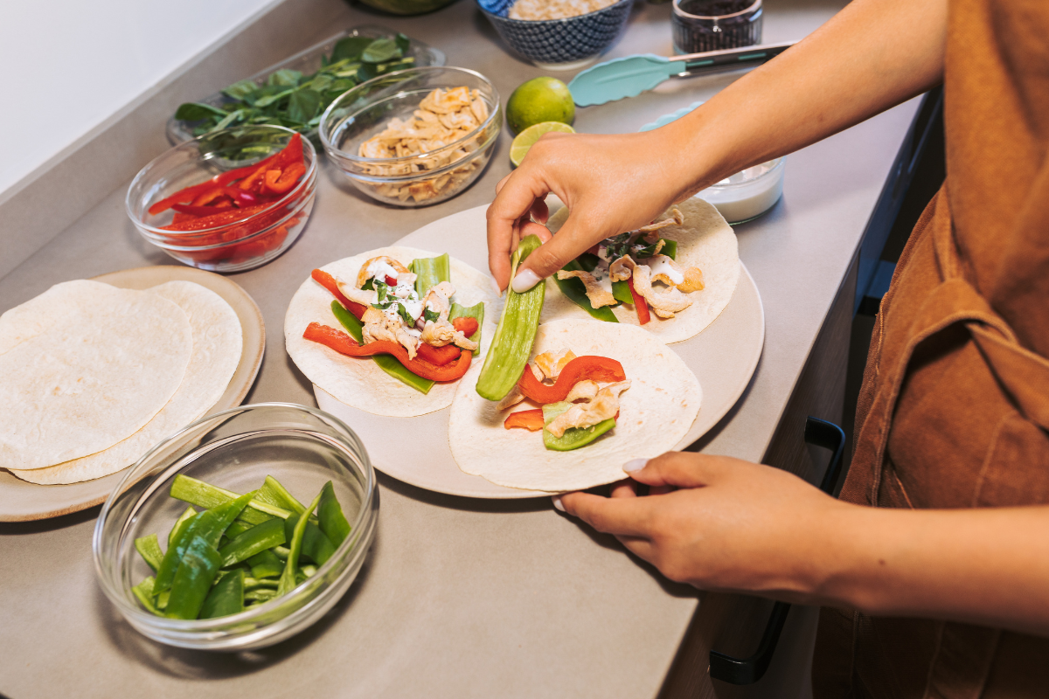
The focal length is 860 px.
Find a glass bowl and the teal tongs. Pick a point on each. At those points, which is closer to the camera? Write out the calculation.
Glass bowl: pixel (239, 472), depth ~ 49.9 cm
Teal tongs: pixel (659, 70), depth ~ 74.3 cm
Comparison: 49.9 < 74.3
Closer to the camera: glass bowl
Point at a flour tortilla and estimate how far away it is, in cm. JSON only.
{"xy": [605, 455], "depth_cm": 46.4}
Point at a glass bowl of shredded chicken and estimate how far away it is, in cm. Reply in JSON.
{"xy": [414, 134], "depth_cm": 69.8}
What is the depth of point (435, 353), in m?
0.539
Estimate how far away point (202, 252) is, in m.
0.634
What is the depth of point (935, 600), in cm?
34.9
